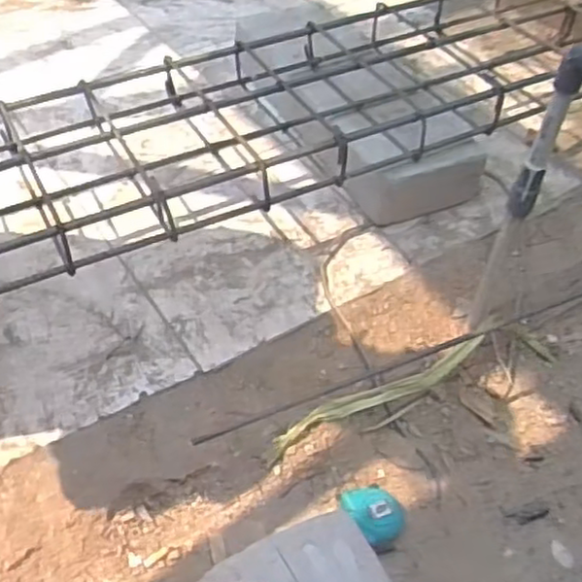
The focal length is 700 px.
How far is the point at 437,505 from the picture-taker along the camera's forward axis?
0.931 metres

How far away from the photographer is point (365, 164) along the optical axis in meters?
1.159

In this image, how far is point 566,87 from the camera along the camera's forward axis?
2.636ft

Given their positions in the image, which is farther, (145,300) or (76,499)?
(145,300)

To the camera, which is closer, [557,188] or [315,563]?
[315,563]

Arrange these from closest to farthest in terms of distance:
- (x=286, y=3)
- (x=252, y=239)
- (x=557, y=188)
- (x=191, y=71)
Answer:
(x=252, y=239) → (x=557, y=188) → (x=191, y=71) → (x=286, y=3)

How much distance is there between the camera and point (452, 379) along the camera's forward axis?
1.065 metres

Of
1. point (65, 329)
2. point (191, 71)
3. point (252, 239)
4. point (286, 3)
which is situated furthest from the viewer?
point (286, 3)

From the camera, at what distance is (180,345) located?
0.993 metres

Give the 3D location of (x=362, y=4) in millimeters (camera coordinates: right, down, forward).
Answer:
(166, -678, 1691)

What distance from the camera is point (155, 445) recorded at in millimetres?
899

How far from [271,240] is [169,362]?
0.956 feet

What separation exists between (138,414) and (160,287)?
0.758ft

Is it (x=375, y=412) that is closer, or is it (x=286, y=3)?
(x=375, y=412)

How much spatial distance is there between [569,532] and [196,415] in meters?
0.501

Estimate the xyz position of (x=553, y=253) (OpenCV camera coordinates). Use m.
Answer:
(0.434, -0.062, 1.218)

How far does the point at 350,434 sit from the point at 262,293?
250mm

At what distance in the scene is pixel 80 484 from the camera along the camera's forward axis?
2.791 feet

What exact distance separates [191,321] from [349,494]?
1.097 ft

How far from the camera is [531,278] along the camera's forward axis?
116.3 cm

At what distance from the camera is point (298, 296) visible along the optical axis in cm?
107.4

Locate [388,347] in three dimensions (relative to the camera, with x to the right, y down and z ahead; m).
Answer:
(0.141, 0.084, 1.054)

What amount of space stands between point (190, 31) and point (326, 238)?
29.39 inches
